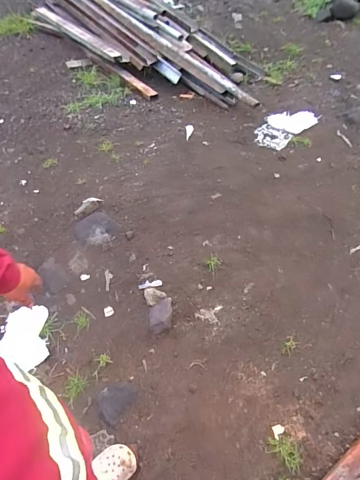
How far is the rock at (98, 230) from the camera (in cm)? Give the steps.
Opposite edges: (74, 228), (118, 228)
True size ≈ 20.9 cm
Size in pixels = 118 - 74 = 44 px
Focal length ≈ 340 px
Distance = focal length * true size / size in pixels = 340 * 20.9 / 44 = 161.5 cm
